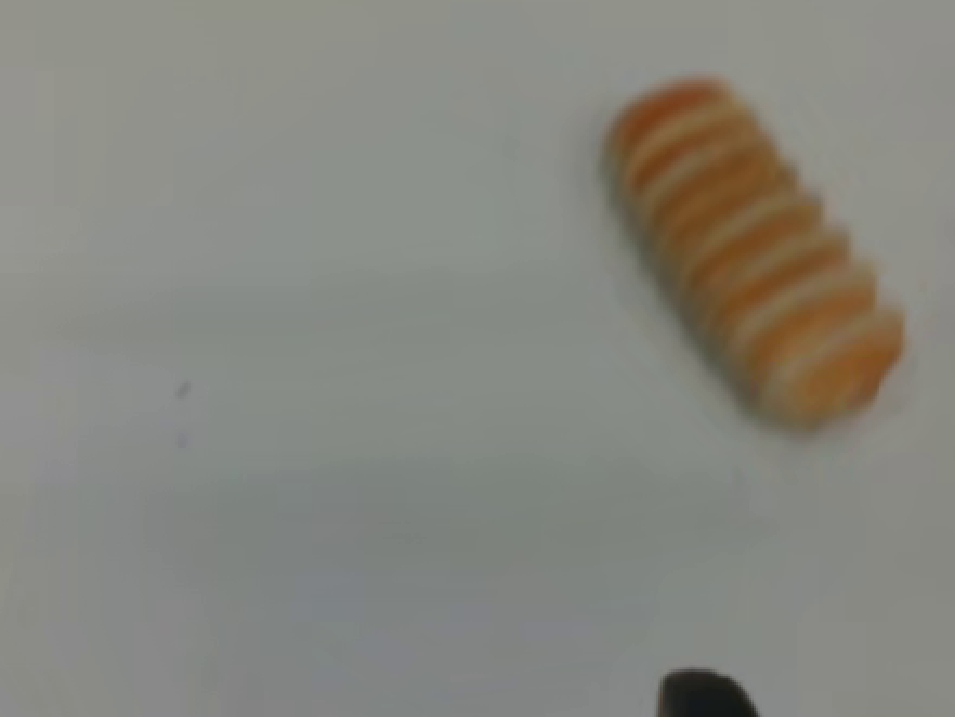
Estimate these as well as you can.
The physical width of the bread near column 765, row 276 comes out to 0.057m.
